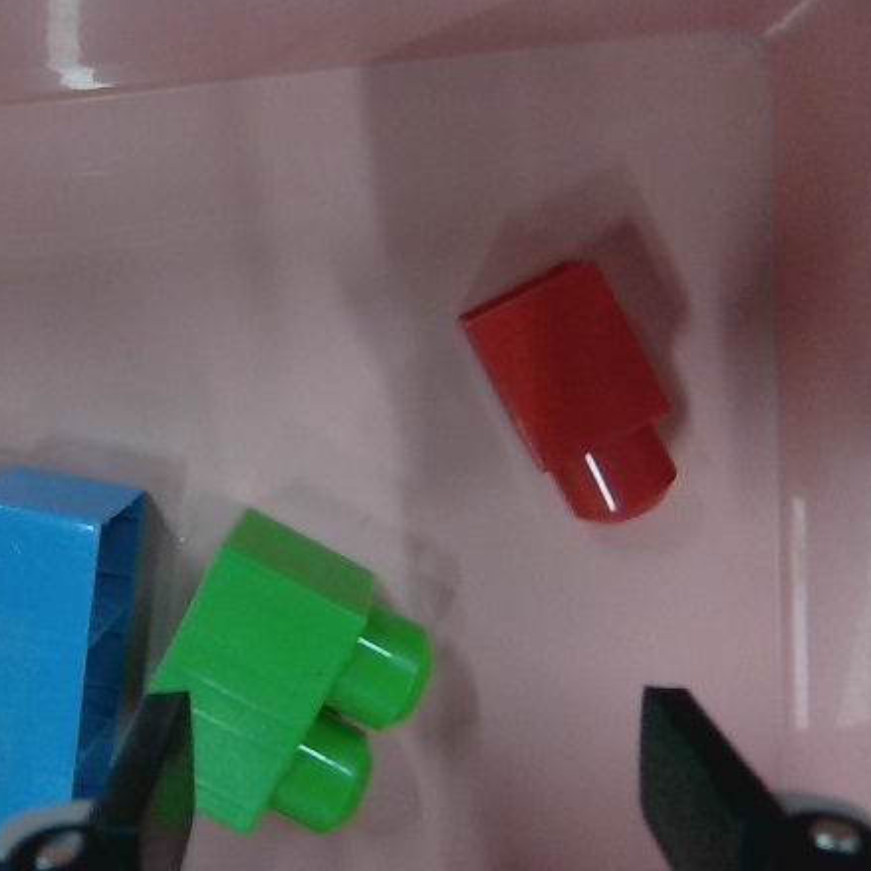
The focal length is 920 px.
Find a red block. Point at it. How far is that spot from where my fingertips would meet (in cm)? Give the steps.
Where the fingertips would meet: pixel (413, 727), depth ~ 16.0 cm
Red block: pixel (554, 344), depth ~ 21.1 cm
Ahead = object depth - fingertip depth = 21.1 - 16.0 = 5.1 cm
Right of the fingertips ~ 3.6 cm
Down from the fingertips ~ -6.9 cm
Total distance = sqrt(ahead**2 + right**2 + down**2) = sqrt(5.1**2 + 3.6**2 + (-6.9)**2) = 9.3 cm
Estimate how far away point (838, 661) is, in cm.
21.1
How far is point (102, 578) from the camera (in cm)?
22.2
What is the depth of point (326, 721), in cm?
22.3
